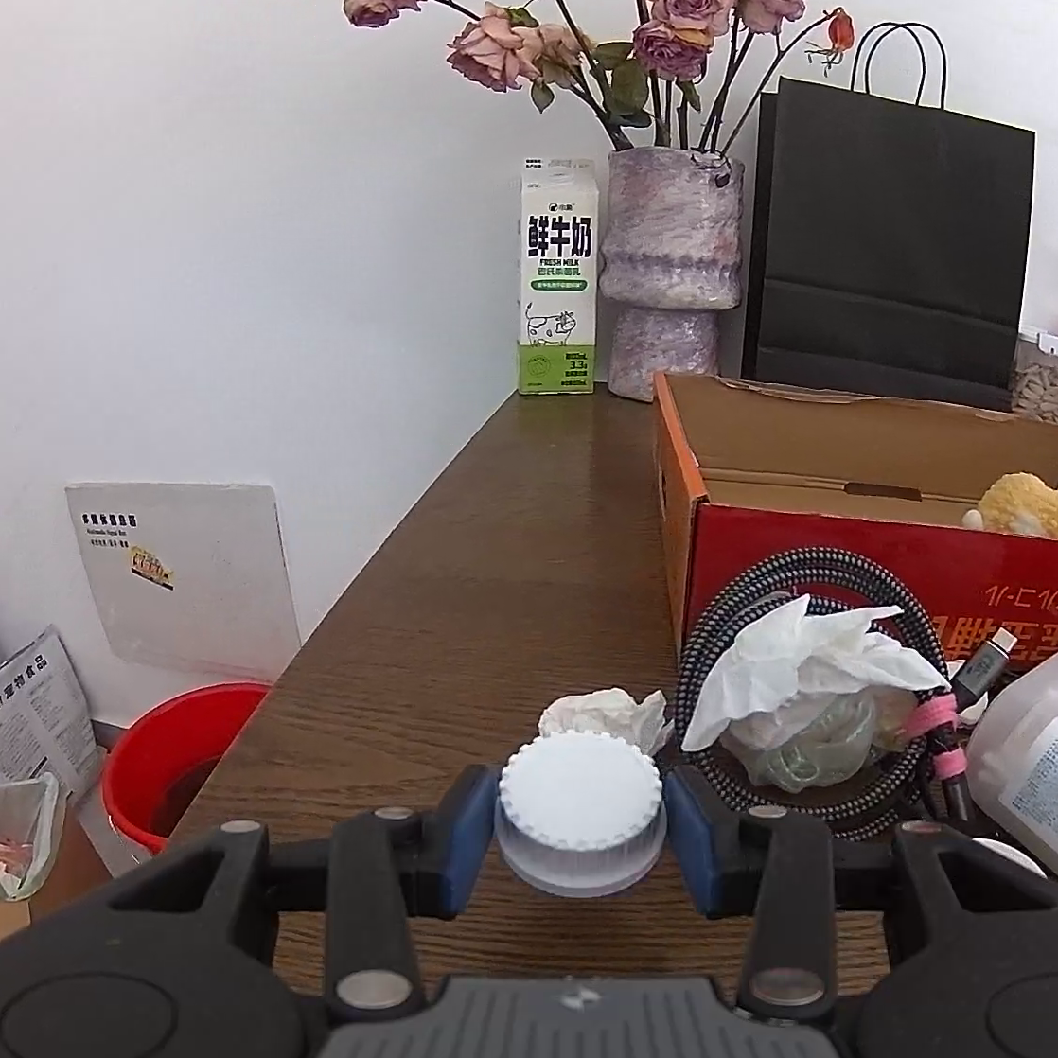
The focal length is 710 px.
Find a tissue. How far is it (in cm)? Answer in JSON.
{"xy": [790, 661], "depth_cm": 16.7}
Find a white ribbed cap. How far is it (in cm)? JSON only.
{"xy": [580, 823], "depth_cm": 12.8}
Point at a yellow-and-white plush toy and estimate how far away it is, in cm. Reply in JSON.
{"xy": [1022, 506], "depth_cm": 33.4}
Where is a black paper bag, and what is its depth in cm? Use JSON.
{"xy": [890, 217], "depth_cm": 52.2}
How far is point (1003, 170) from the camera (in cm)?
46.8
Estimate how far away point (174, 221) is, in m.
0.689
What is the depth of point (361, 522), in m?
0.876
